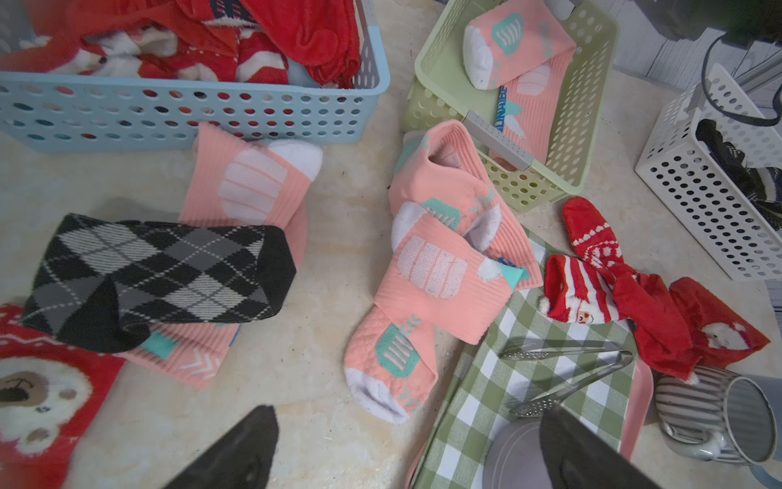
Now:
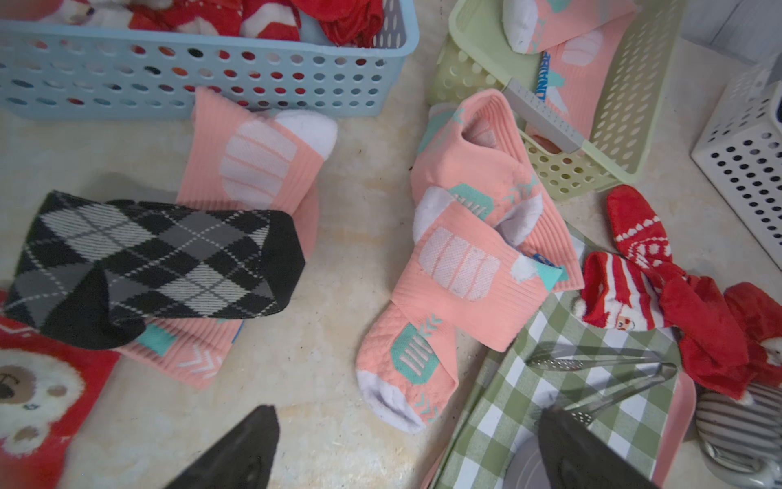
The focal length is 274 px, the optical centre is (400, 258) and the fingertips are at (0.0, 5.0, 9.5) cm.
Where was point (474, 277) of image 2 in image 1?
[446, 277]
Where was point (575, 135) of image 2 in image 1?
[526, 155]
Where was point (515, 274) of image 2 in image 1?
[481, 274]
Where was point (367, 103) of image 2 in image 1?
[348, 132]
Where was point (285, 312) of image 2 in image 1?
[278, 317]
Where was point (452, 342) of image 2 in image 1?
[431, 339]
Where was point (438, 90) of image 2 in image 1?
[410, 119]
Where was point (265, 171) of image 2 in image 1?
[260, 192]
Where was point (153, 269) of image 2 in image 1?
[158, 280]
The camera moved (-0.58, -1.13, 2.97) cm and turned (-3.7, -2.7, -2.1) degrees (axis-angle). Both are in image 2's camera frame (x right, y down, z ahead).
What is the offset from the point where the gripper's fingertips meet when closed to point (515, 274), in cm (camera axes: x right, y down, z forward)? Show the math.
Same point in image 1: (481, 274)
Lens distortion: small
With the camera's turn undone = (481, 274) rotated by (3.7, 2.7, 2.1) degrees = (495, 260)
Shift in x = 495 - 515 = -20 px
Pixels from centre = 495 - 400 = 95 px
Depth = (focal length × move right - pixels from centre × move ahead) / shift = (274 × (-0.58) - 95 × 2.97) / (-20) = (-158.92 - 282.15) / (-20) = -441.07 / (-20) = 22.1 cm
Right of the camera ≈ 9.2 cm
Down from the camera ≈ 1.1 cm
Offset = (right, down, depth) - fingertips = (9.2, 1.1, 22.1) - (0.0, 5.0, 9.5) = (9.2, -3.9, 12.6) cm
Between the fingers? no
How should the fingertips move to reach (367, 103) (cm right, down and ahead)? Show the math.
Same point in image 1: (348, 132)
Lens distortion: small
With the camera's turn undone = (348, 132) rotated by (3.7, 2.7, 2.1) degrees = (365, 109)
Shift in y = 109 - 103 = 6 px, too small to triangulate
Estimated depth ≈ 24.9 cm
Right of the camera ≈ -2.9 cm
Down from the camera ≈ -13.2 cm
Offset = (right, down, depth) - fingertips = (-2.9, -13.2, 24.9) - (0.0, 5.0, 9.5) = (-2.9, -18.2, 15.4) cm
Between the fingers? no
